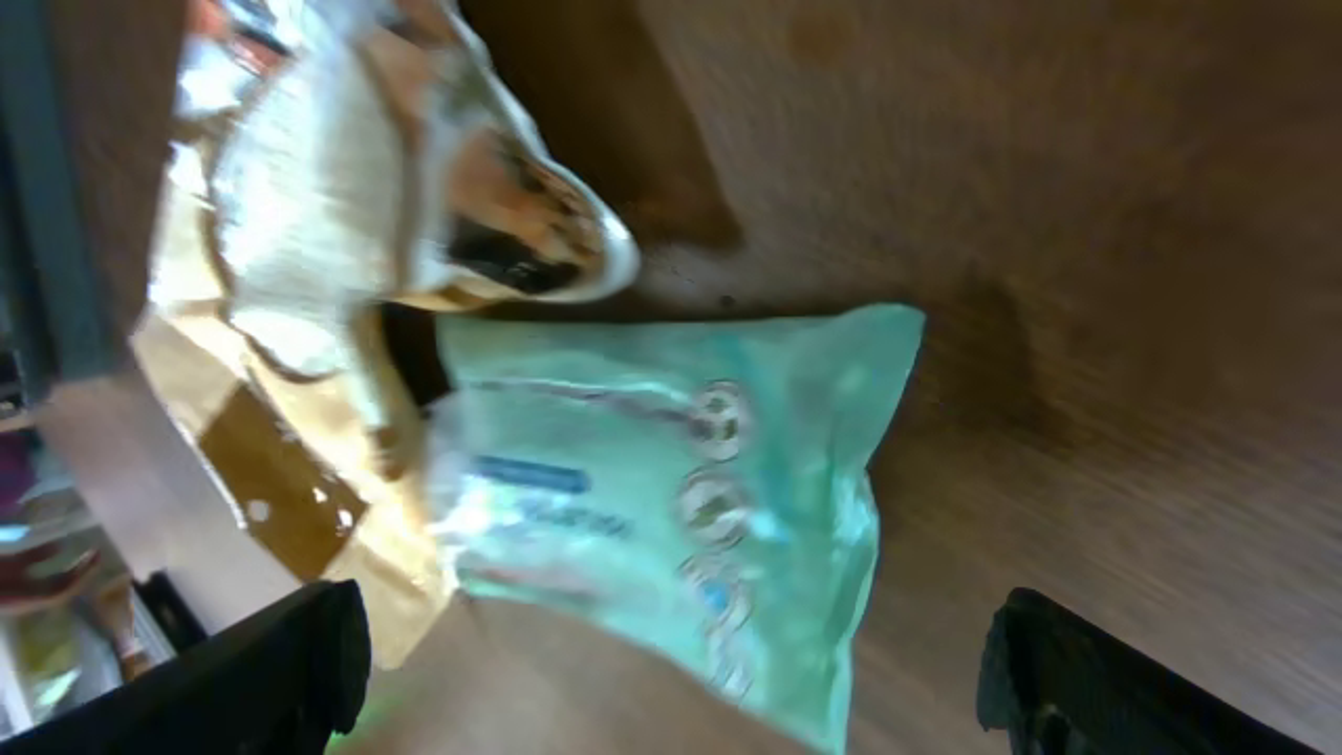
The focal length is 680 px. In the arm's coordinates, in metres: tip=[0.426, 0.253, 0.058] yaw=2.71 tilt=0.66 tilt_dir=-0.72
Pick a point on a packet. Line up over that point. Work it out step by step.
Packet: at (672, 504)
Where the gripper would land: (762, 546)
Gap right in the image ≈ -0.018 m
Gap up in the image ≈ 0.004 m
Image right, in the arm's axes = (cos(yaw), sin(yaw)) = (cos(2.71), sin(2.71)) = (-0.908, 0.418)
Image up, in the arm's axes = (-sin(yaw), cos(yaw)) = (-0.418, -0.908)
Move = gap right × image right + gap up × image up = -0.018 × (-0.908, 0.418) + 0.004 × (-0.418, -0.908) = (0.015, -0.011) m
Target = tip + move = (0.426, 0.253) + (0.015, -0.011) = (0.441, 0.242) m
Distance to move = √(0.015² + (-0.011)²) = 0.019 m
Lined up before moving (within 0.02 m)? 0.019 < 0.02, so yes
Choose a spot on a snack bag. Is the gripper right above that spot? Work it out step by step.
Snack bag: at (338, 233)
Where the gripper would land: (762, 546)
Gap right in the image ≈ -0.112 m
Gap up in the image ≈ 0.049 m
Image right, in the arm's axes = (cos(yaw), sin(yaw)) = (cos(2.71), sin(2.71)) = (-0.908, 0.418)
Image up, in the arm's axes = (-sin(yaw), cos(yaw)) = (-0.418, -0.908)
Move = gap right × image right + gap up × image up = -0.112 × (-0.908, 0.418) + 0.049 × (-0.418, -0.908) = (0.081, -0.091) m
Target = tip + move = (0.426, 0.253) + (0.081, -0.091) = (0.507, 0.162) m
Distance to move = √(0.081² + (-0.091)²) = 0.122 m
Lined up (within 0.02 m)? 0.122 ≥ 0.02, so no
